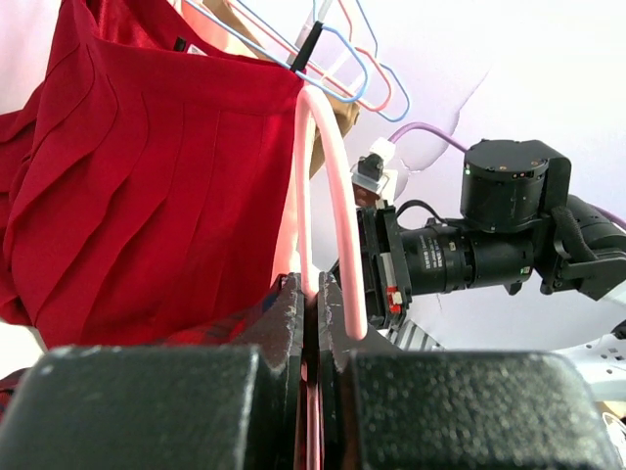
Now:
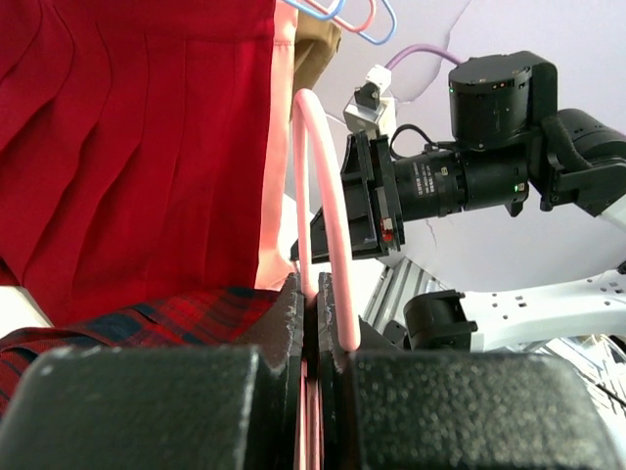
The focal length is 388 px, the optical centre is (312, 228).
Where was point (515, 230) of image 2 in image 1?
[520, 301]
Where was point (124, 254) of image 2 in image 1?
[138, 301]
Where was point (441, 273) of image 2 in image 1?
[445, 340]
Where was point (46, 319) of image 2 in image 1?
hidden
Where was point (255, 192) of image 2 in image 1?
[269, 250]
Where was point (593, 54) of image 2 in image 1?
[593, 141]
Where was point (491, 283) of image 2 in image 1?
hidden
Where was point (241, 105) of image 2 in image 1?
[263, 169]
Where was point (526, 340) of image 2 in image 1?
hidden
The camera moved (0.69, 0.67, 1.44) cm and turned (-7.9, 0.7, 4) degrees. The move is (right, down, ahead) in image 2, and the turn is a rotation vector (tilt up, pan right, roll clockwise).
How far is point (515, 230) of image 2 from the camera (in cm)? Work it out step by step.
Same point in image 1: (520, 301)
Lens distortion: small
With the camera's turn undone = (520, 301) rotated by (7.9, -0.7, -4) degrees = (514, 232)
Shift in y = 232 - 230 = 2 px, too small to triangulate
Estimated depth: about 69.1 cm
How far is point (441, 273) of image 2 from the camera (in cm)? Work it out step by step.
Same point in image 1: (445, 340)
Lens distortion: small
With the camera's turn undone = (445, 340) rotated by (7.9, -0.7, -4) degrees = (442, 275)
Shift in y = 275 - 273 = 2 px, too small to triangulate
Estimated depth: about 78.6 cm
